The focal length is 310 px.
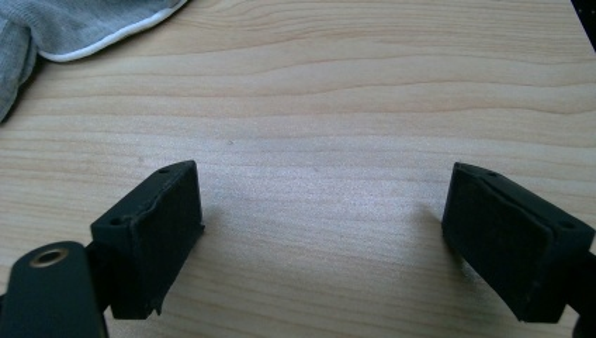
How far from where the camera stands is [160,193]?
0.069 m

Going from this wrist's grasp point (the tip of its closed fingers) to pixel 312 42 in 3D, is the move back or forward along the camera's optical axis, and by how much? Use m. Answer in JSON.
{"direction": "forward", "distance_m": 0.028}

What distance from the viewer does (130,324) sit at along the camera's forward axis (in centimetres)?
8.1

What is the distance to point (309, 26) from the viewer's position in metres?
0.146

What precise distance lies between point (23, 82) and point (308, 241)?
0.134 m

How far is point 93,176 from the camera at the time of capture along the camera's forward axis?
0.357ft

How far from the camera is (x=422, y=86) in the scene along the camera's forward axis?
0.129m

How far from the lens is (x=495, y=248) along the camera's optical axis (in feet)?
0.230

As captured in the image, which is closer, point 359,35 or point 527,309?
point 527,309

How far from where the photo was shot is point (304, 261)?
0.096 meters

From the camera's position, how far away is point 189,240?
82 mm

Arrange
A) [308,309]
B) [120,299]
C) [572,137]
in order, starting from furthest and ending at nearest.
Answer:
[572,137], [308,309], [120,299]

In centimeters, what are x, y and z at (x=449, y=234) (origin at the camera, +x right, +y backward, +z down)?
(4.8, -9.6, 2.1)

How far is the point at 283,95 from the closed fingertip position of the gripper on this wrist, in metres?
0.042

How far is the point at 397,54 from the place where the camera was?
0.453 ft

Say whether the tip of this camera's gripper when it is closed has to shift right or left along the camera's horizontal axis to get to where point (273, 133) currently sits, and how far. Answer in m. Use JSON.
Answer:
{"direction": "left", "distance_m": 0.018}

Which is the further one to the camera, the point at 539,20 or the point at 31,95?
the point at 539,20

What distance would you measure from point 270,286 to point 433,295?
49 mm

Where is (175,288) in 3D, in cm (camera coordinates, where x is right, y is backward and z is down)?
(-3.7, -9.2, 3.6)

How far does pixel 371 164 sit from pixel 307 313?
0.181ft

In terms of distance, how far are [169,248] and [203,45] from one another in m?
0.102

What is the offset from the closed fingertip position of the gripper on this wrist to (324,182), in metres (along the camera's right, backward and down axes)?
(0.001, 0.004, -0.002)

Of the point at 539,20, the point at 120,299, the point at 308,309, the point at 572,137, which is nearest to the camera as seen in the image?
the point at 120,299

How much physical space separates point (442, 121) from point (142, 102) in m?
0.121

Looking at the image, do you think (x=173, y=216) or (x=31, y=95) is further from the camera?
(x=31, y=95)

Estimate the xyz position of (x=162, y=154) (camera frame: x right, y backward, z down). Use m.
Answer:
(-0.050, -0.113, -0.005)

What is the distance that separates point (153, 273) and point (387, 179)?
0.079 meters
